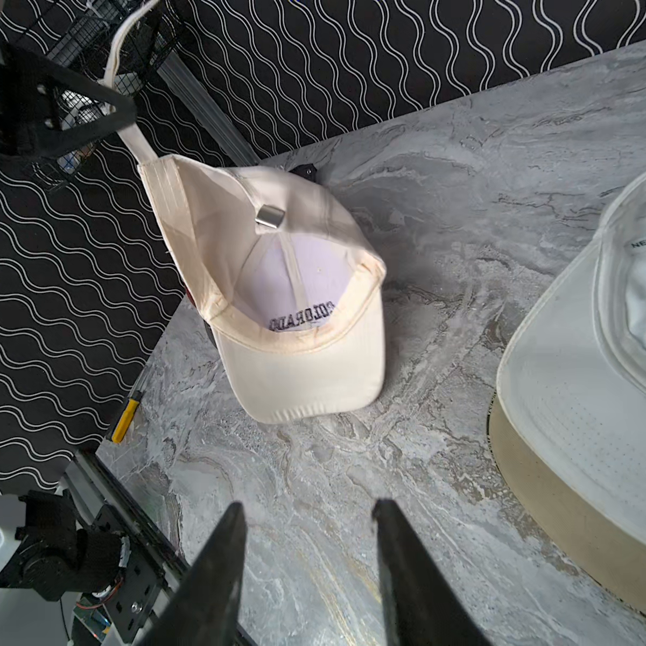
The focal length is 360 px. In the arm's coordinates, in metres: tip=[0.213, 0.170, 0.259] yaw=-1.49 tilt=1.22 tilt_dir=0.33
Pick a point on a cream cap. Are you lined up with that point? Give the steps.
Cream cap: at (305, 319)
Going straight down, the gripper lands at: (509, 594)
Gap right in the picture ≈ -0.122 m
Gap up in the picture ≈ 0.225 m
Picture right, in the arm's axes = (cos(yaw), sin(yaw)) = (cos(-1.49), sin(-1.49)) = (0.081, -0.997)
Picture up, in the arm's axes = (-sin(yaw), cos(yaw)) = (0.997, 0.081)
Move = gap right * picture right + gap up * picture up = -0.122 * (0.081, -0.997) + 0.225 * (0.997, 0.081) = (0.214, 0.140) m
New position = tip + move = (0.213, 0.170) + (0.214, 0.140) = (0.427, 0.310) m
Distance to move = sqrt(0.214^2 + 0.140^2) = 0.256 m
Lined up (within 0.02 m)? 0.256 >= 0.02, so no
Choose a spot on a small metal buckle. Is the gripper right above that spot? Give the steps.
Small metal buckle: at (269, 215)
Going straight down, the gripper lands at: (509, 594)
Gap right in the picture ≈ -0.097 m
Gap up in the picture ≈ 0.267 m
Picture right, in the arm's axes = (cos(yaw), sin(yaw)) = (cos(-1.49), sin(-1.49)) = (0.081, -0.997)
Picture up, in the arm's axes = (-sin(yaw), cos(yaw)) = (0.997, 0.081)
Move = gap right * picture right + gap up * picture up = -0.097 * (0.081, -0.997) + 0.267 * (0.997, 0.081) = (0.258, 0.118) m
New position = tip + move = (0.213, 0.170) + (0.258, 0.118) = (0.471, 0.288) m
Distance to move = sqrt(0.258^2 + 0.118^2) = 0.284 m
Lined up (within 0.02 m)? 0.284 >= 0.02, so no
